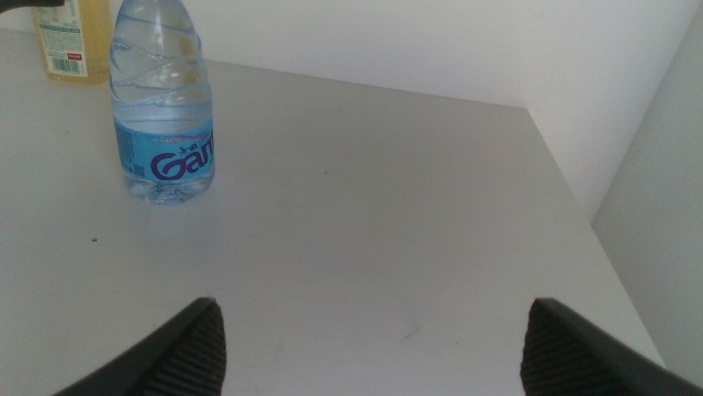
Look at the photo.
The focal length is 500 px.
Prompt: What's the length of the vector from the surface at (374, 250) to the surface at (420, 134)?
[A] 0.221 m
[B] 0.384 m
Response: [A]

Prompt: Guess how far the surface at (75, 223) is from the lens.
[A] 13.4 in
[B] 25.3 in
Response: [A]

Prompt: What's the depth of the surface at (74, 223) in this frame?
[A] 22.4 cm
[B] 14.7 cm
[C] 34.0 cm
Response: [C]

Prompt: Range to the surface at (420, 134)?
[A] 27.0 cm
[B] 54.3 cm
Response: [B]

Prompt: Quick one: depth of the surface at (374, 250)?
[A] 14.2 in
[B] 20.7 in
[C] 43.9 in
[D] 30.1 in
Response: [A]

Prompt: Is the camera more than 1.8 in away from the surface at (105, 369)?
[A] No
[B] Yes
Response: [B]

